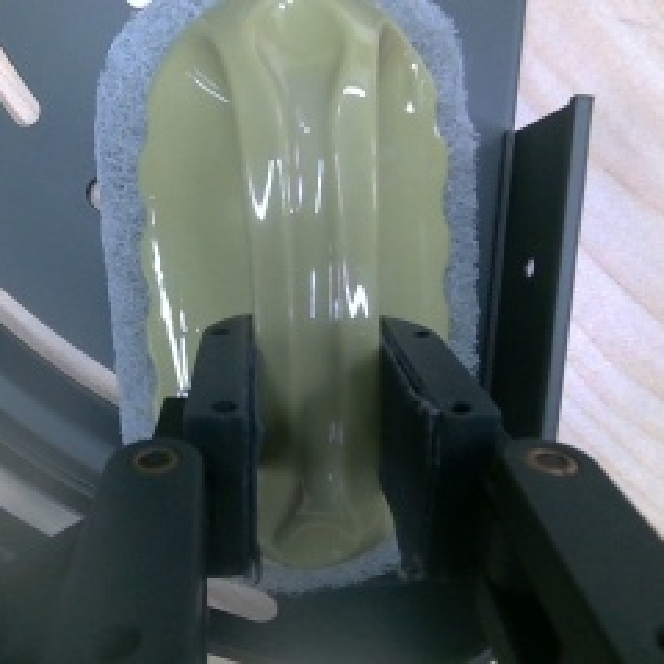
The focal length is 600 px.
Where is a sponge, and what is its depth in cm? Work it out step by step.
Pixel: (131, 159)
Edge pixels: (102, 225), (471, 191)
Size in the image = √((471 − 102)² + (225 − 191)²) = 371 px
Actual size ≈ 9.0 cm
Depth = focal length × actual size ÷ size in the image = 600 × 9.0 ÷ 371 = 14.6 cm
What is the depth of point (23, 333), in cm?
15.8
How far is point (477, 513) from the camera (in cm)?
7.8
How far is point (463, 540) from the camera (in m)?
0.079
